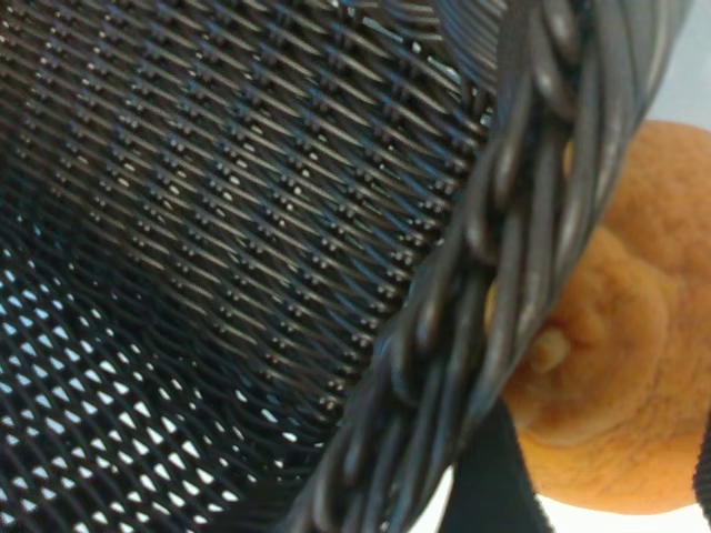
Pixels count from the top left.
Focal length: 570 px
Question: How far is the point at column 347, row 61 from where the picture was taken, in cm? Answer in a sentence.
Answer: From where the picture was taken, the point at column 347, row 61 is about 19.2 cm away.

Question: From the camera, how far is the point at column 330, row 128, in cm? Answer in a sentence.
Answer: Looking through the camera, the point at column 330, row 128 is about 19.5 cm away.

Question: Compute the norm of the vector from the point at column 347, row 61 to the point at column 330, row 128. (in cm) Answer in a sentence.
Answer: In the real scene, the point at column 347, row 61 and the point at column 330, row 128 are separated by 2.2 cm, point to point.

